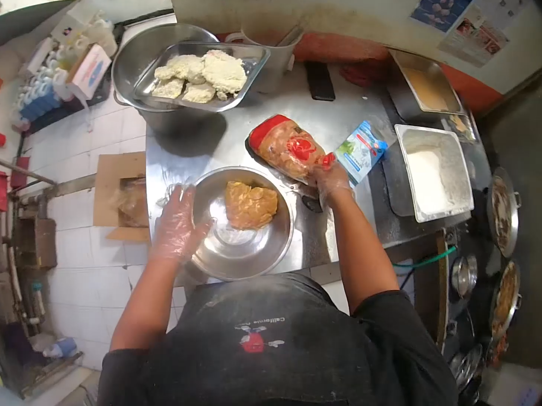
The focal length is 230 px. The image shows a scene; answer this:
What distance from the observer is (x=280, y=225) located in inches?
21.21

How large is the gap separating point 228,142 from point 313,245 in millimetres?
360

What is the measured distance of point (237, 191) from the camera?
544 millimetres

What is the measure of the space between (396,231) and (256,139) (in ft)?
1.628

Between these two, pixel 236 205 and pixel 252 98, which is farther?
pixel 252 98

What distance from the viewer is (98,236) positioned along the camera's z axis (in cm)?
118.5

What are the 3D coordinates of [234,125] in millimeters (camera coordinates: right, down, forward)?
(-100, -216, 607)

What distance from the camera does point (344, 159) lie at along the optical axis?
0.614 metres

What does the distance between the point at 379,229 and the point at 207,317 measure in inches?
21.30

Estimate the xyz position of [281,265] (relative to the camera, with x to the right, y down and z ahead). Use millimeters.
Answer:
(28, 157, 559)

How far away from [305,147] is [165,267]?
413mm

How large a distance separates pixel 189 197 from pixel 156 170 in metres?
0.189

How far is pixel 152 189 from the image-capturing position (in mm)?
542

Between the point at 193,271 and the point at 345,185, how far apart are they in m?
0.415

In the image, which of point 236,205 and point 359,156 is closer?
point 236,205

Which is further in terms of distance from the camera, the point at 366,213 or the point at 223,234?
the point at 366,213

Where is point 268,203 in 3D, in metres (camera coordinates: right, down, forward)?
(-0.006, 0.002, 0.531)

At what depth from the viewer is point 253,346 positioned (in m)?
0.227

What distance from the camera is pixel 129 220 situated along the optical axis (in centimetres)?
98.2

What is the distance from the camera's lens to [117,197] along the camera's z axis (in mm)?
940

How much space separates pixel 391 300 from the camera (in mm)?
310
